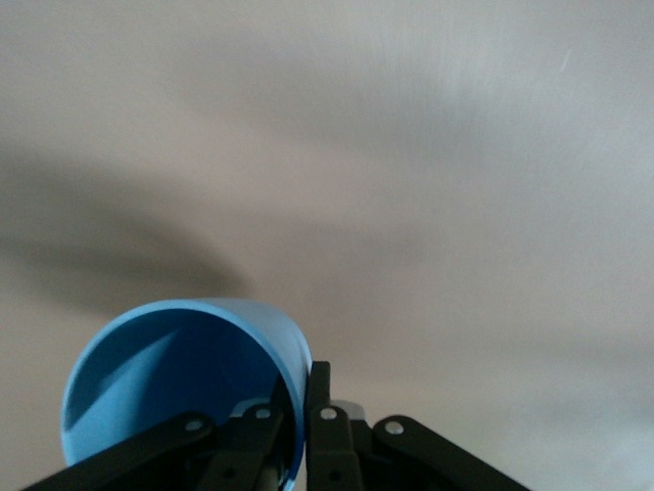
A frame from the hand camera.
> From the camera, how far is the cup seen at (184,384)? Use centimetres. Digits only.
18.4
> Quick one: depth of the point at (544,442)? Use centimetres. Digits only.
49.6
> Checking: how far is the point at (142,45) from my camera right now? Use centimetres. Digits only.
17.7
> Depth check: is the point at (528,374) in front of the point at (623,408) from the camera's point of view?
yes
> From this vantage point, how far off is the point at (509,210)? Use centimetres. Digits only.
28.3
> does the camera sit more than 46 cm from the point at (45,429)
no
> how far away is the point at (315,339) from the camera in this shot
Use centimetres. Digits only.
30.0
> how far apart the cup seen at (184,384) and the point at (45,429)
Use centimetres. Digits only.
17.7
